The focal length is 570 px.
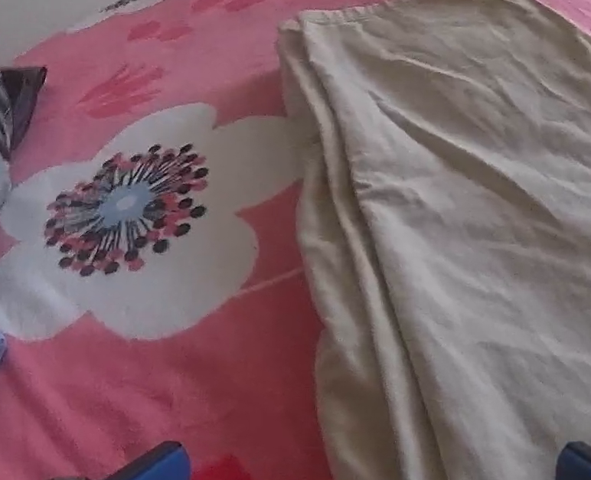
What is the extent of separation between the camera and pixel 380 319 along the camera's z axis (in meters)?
0.225

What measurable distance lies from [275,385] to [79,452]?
10.3cm

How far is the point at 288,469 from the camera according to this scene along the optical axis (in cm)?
21.8

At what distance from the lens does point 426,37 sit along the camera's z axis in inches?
14.49

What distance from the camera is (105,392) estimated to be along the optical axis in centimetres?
27.2

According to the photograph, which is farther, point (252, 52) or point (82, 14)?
point (82, 14)

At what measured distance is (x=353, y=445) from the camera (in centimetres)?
20.0

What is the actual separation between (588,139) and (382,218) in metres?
0.122

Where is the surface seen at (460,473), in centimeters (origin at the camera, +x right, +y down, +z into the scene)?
(5.4, 7.8, 17.5)

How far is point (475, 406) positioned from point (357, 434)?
1.75 inches

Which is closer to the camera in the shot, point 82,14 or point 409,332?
point 409,332

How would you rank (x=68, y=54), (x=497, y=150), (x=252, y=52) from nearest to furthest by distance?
1. (x=497, y=150)
2. (x=252, y=52)
3. (x=68, y=54)

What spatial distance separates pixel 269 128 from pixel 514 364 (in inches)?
10.13

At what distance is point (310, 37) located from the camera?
0.391m

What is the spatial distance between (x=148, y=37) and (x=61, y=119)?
166 millimetres

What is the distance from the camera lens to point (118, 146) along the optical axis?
0.452m

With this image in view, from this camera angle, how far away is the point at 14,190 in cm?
45.7

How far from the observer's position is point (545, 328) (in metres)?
0.206

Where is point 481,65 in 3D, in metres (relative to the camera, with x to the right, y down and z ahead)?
(0.112, -0.111, 0.333)

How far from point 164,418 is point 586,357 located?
0.186m

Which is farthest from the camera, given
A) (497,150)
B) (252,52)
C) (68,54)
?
(68,54)

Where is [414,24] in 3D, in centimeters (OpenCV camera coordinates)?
(8.0, -15.5, 38.2)

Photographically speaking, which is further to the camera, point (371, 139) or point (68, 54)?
point (68, 54)
